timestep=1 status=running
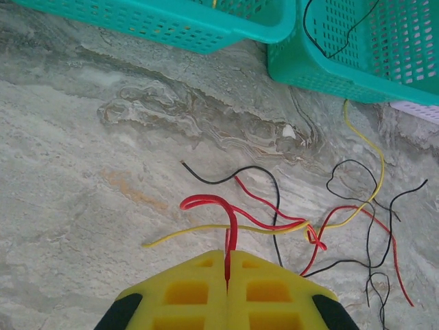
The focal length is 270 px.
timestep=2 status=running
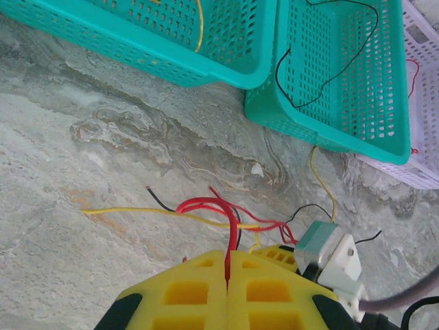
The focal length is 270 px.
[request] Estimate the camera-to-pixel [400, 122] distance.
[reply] 15.5 inches
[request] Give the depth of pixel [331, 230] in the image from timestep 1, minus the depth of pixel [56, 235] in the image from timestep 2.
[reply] 5.0 inches
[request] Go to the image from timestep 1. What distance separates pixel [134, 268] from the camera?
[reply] 9.8 inches
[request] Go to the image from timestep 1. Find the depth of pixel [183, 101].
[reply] 11.4 inches
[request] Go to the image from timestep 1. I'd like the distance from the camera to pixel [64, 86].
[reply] 9.5 inches
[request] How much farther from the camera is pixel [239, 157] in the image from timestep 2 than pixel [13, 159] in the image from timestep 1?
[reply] 5.3 inches
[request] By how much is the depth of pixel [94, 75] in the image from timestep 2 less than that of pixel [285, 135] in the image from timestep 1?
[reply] 3.0 inches
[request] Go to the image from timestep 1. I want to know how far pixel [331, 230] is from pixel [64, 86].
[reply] 13.9 inches
